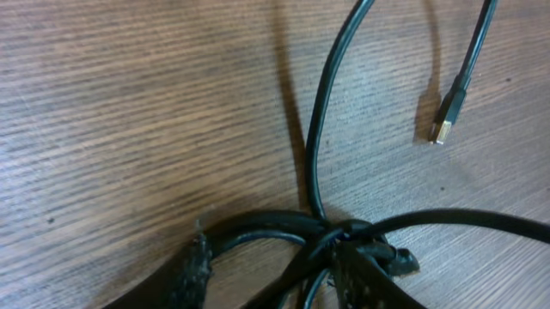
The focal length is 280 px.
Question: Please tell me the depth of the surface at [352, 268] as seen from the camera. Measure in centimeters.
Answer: 7.5 centimeters.

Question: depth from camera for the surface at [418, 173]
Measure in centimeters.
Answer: 16.4 centimeters.

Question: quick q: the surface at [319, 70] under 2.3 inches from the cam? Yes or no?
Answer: No.

